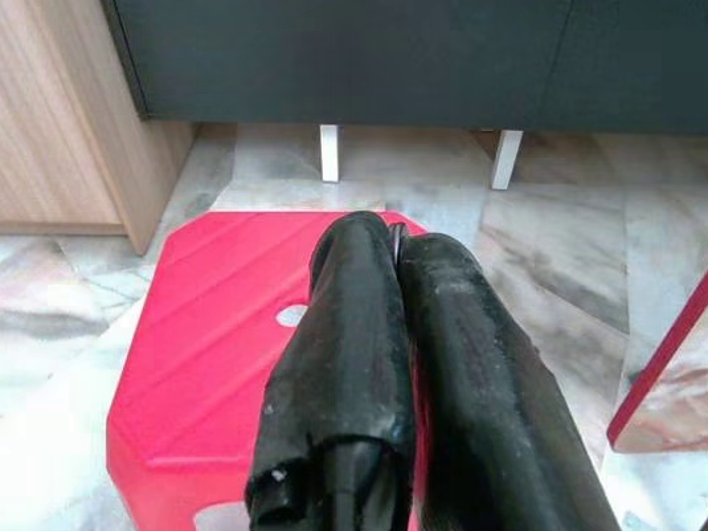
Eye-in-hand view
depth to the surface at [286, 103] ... 101.1cm
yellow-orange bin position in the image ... no yellow-orange bin in view
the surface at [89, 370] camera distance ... 92.0cm
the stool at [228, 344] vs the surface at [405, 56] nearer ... the stool at [228, 344]
